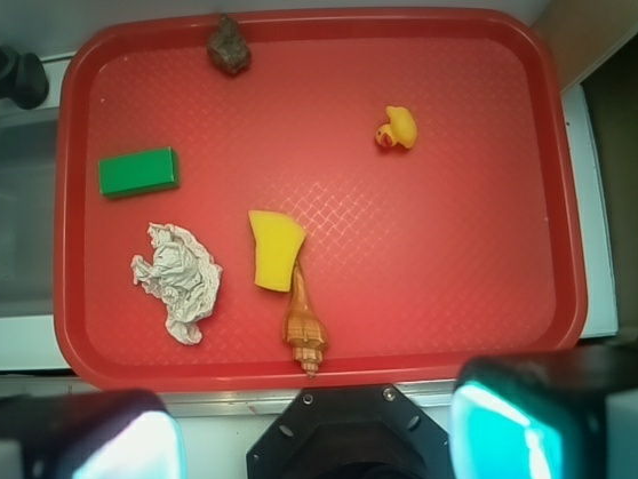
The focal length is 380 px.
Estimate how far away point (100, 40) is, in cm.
31.1
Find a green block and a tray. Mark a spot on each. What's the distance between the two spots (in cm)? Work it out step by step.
Green block: pixel (138, 172), depth: about 30.3 cm
Tray: pixel (463, 287), depth: about 30.9 cm
Offset across the image: about 28.3 cm
Depth offset = 30.9 - 30.3 = 0.6 cm
Straight-line distance = sqrt(offset across the image^2 + depth offset^2) = sqrt(28.3^2 + 0.6^2) = 28.3 cm
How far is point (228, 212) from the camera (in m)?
0.311
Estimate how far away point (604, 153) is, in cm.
32.0
